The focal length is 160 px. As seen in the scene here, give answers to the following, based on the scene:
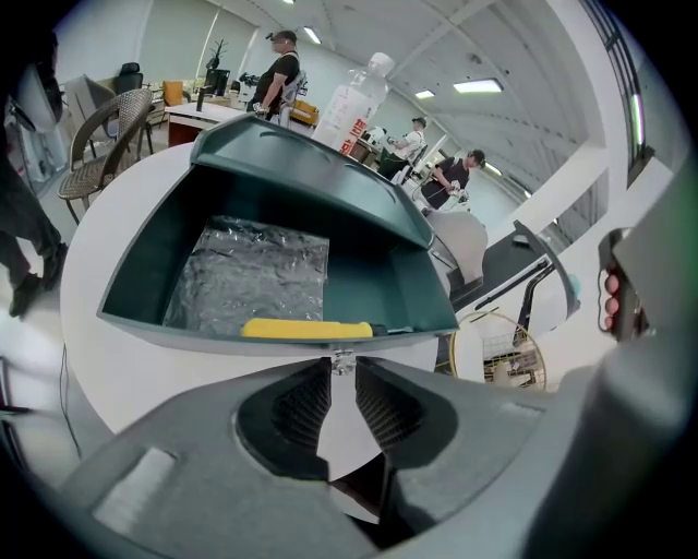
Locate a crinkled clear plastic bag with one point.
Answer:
[251, 272]

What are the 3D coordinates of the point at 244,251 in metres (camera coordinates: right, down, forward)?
(-0.082, -0.019, 0.122)

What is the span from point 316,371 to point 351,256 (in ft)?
0.44

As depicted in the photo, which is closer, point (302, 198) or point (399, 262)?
point (302, 198)

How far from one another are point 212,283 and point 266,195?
78 mm

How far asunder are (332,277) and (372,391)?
0.11 m

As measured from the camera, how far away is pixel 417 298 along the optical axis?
0.18 metres

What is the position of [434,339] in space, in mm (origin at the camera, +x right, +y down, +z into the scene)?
(127, 90, 206)

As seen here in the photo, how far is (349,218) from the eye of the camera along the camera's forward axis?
0.15 metres

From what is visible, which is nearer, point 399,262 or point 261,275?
point 261,275

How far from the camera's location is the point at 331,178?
151mm

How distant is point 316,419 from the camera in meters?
0.08

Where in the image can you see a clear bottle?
(356, 104)

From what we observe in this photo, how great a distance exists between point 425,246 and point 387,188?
0.381 feet

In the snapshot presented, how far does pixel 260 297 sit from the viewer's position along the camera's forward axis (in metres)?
0.12

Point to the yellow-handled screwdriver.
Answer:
(307, 328)

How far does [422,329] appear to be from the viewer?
0.17 metres

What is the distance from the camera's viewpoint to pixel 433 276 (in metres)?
0.17

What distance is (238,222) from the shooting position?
0.13m
